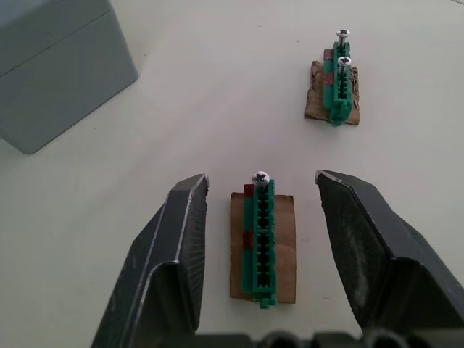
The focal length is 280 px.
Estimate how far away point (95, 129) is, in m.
0.155
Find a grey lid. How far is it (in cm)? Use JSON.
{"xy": [32, 25], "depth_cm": 10.9}
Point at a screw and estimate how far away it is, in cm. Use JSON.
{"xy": [344, 32], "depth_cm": 14.6}
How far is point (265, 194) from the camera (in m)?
0.113
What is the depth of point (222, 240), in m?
0.123
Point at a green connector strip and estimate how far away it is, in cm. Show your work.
Pixel: (337, 88)
Endpoints: (324, 84), (351, 82)
Size in the image = sqrt((351 - 324)**2 + (84 - 82)**2) = 27 px
Physical size ~ 1.3 cm
Distance from the camera = focal length * physical size / size in the image = 280 * 1.3 / 27 = 13.5 cm
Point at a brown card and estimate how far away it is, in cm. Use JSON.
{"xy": [286, 238], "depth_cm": 11.4}
